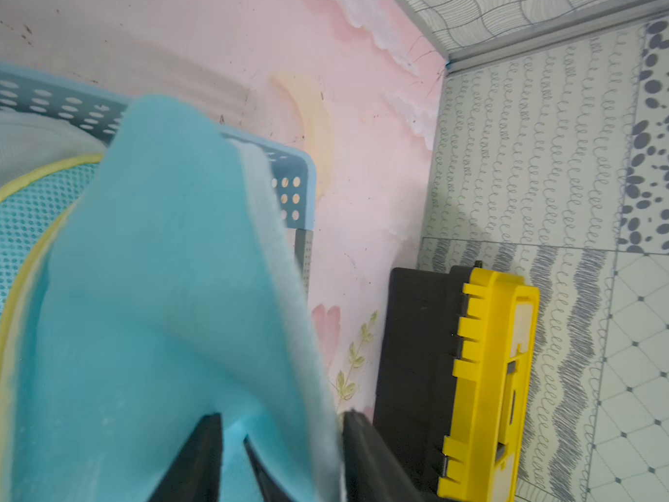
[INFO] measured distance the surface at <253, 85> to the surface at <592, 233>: 54.1 cm
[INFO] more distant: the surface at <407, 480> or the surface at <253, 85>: the surface at <253, 85>
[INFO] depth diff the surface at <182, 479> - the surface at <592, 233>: -50.3 cm
